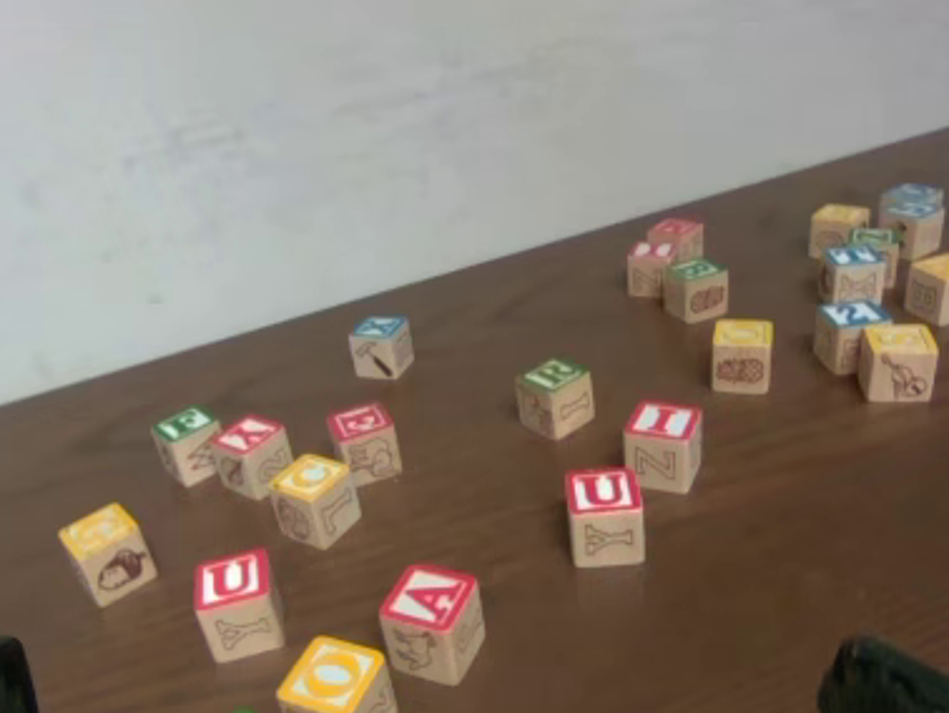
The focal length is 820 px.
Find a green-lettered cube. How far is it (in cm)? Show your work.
Position in the image: (556, 385)
Edge pixels: (556, 360), (556, 438)
Apparent span = 438 - 360 = 78 px
Real span ≈ 4.2 cm
Depth = focal length × real span / apparent span = 820 × 4.2 / 78 = 44.2 cm
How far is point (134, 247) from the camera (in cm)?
57.3
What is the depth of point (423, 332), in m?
0.58
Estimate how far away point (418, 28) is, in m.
0.58
